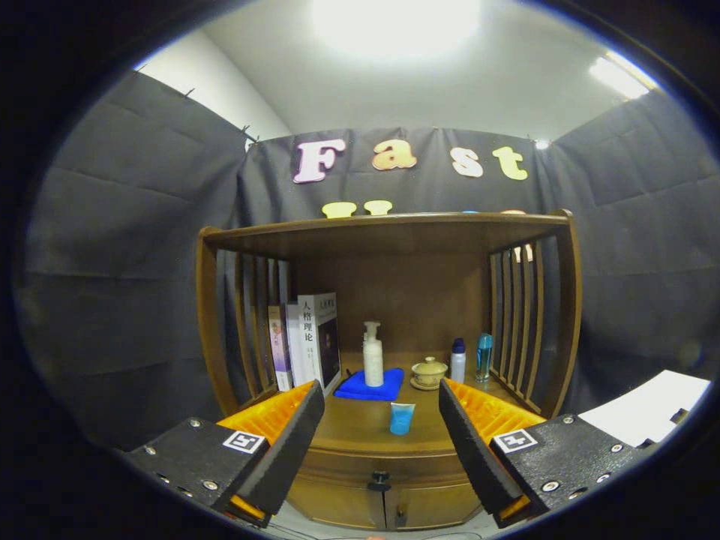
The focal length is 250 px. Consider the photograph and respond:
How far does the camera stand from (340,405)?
17.33 inches

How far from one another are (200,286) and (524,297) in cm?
55.0

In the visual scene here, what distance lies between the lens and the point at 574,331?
0.732ft

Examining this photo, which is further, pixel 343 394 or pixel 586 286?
pixel 586 286

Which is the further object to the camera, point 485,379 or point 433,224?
point 485,379

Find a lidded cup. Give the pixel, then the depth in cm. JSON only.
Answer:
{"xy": [429, 372], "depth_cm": 47.5}

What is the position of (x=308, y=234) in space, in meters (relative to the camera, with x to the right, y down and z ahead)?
(-0.073, -0.058, 0.338)

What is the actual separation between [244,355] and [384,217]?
37.5cm

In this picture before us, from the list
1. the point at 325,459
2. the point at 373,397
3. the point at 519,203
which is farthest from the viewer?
the point at 519,203

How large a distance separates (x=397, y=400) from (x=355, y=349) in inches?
8.35

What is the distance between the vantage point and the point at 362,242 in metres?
0.422

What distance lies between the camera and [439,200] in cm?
106.4

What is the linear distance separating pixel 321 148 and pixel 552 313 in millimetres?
1535

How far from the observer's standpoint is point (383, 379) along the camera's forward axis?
530mm

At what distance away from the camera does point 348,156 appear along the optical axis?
1189mm

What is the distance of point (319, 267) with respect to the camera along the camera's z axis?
2.156ft

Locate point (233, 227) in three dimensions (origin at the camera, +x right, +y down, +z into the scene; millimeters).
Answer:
(-643, -250, 1116)

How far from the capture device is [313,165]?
1199 millimetres
